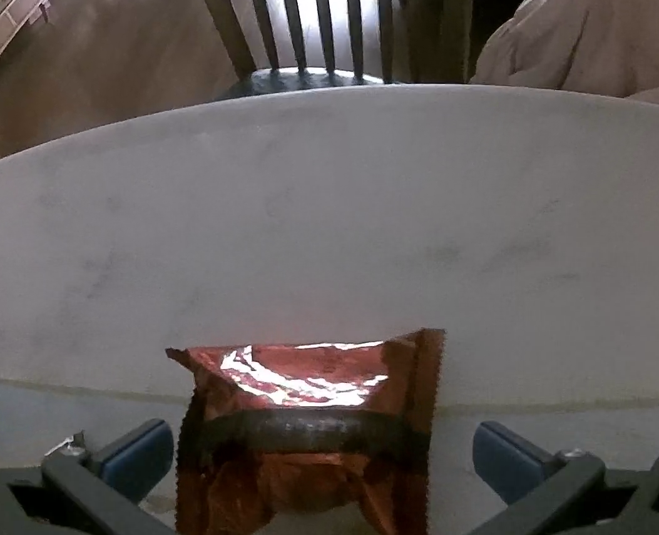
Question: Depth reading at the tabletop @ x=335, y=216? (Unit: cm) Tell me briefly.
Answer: Seen from the camera, the tabletop @ x=335, y=216 lies at a depth of 22.9cm.

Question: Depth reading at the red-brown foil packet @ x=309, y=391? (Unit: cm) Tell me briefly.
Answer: Seen from the camera, the red-brown foil packet @ x=309, y=391 lies at a depth of 12.2cm.

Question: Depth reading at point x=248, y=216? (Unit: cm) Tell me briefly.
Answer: Seen from the camera, point x=248, y=216 lies at a depth of 23.8cm.

